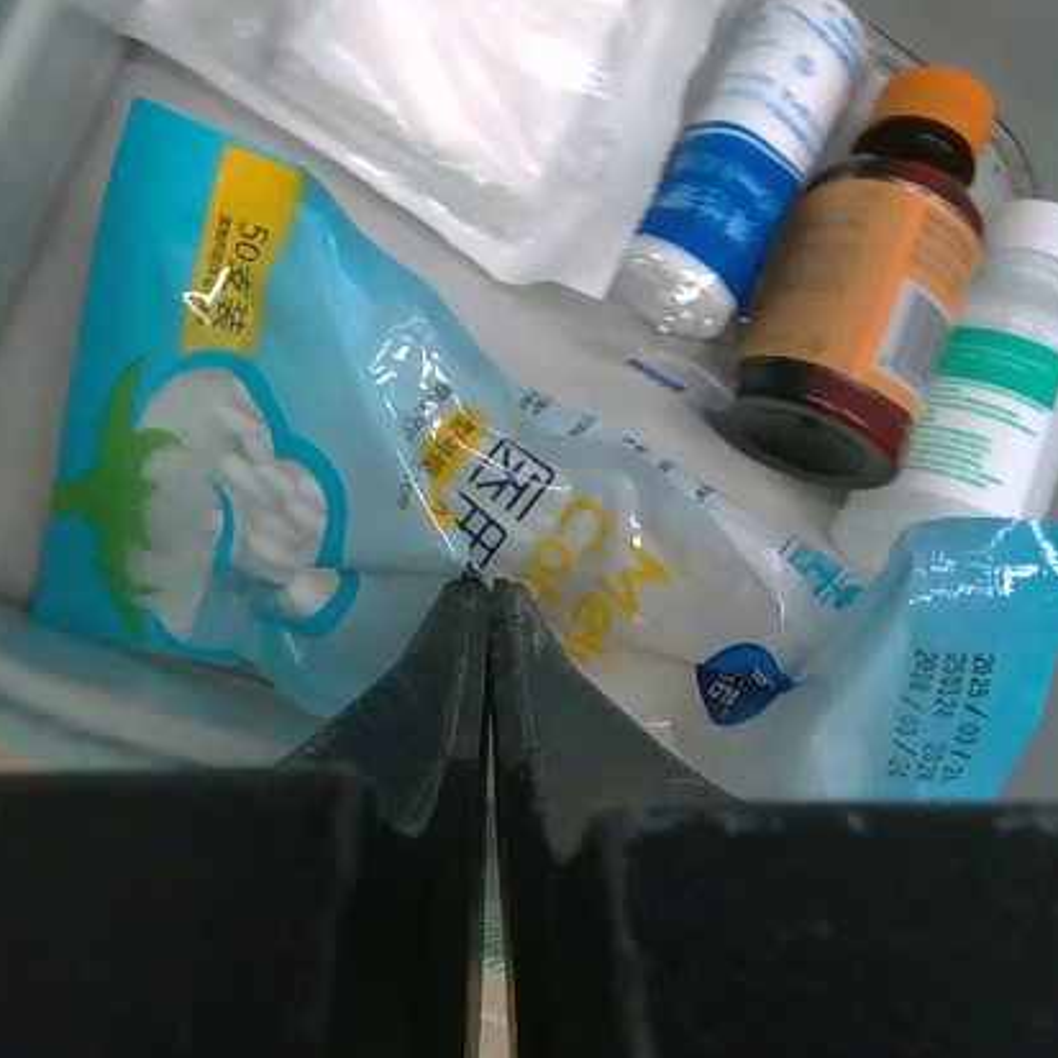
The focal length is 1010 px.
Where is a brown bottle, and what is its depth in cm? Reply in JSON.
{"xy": [874, 265], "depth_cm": 21.9}
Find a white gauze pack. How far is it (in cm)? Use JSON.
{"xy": [475, 26], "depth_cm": 20.4}
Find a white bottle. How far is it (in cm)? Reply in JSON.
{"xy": [987, 444], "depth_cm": 23.1}
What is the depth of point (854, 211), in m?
0.224
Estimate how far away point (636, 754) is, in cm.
8.4
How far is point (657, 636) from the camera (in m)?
0.159
